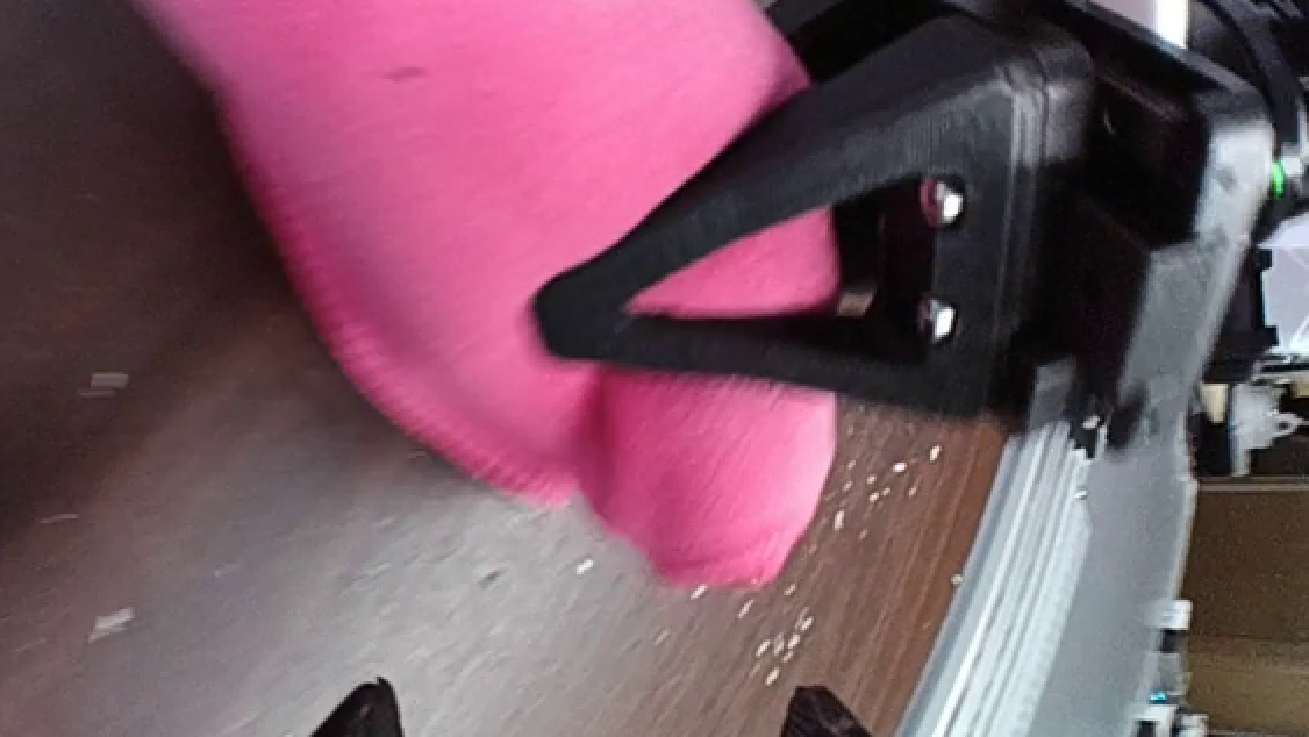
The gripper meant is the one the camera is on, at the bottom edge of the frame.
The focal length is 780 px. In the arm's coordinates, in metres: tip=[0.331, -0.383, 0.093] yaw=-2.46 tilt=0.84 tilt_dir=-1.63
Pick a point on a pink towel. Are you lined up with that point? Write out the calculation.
Pink towel: at (463, 33)
Going straight down, the gripper lands at: (360, 608)
Error right in the image: about -0.020 m (measured parallel to the ground, though from here the point appears right of the landing spot)
Error up in the image: about 0.091 m
Image right, in the arm's axes = (cos(yaw), sin(yaw)) = (cos(-2.46), sin(-2.46)) = (-0.777, -0.630)
Image up, in the arm's axes = (-sin(yaw), cos(yaw)) = (0.630, -0.777)
Move = error right * image right + error up * image up = -0.020 * (-0.777, -0.630) + 0.091 * (0.630, -0.777) = (0.073, -0.058) m
Target = tip + move = (0.331, -0.383) + (0.073, -0.058) = (0.404, -0.441) m
Distance to move = sqrt(0.073^2 + (-0.058)^2) = 0.093 m
Lined up (within 0.02 m)? 0.093 >= 0.02, so no
